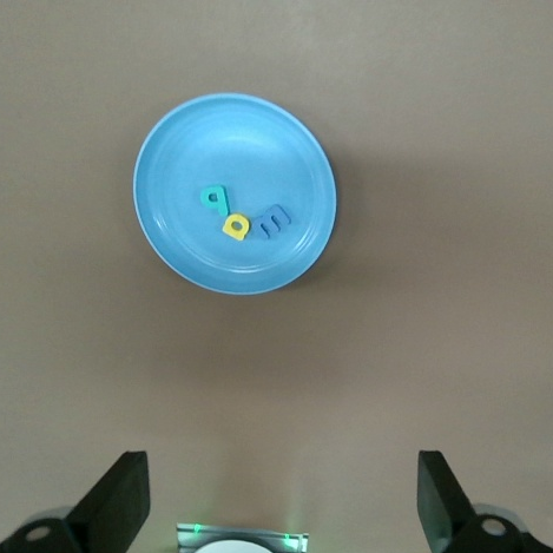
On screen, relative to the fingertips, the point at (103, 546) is lower.
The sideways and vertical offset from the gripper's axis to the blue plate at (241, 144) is 2 inches to the left and 7 inches up.
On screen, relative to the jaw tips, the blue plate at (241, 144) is higher.
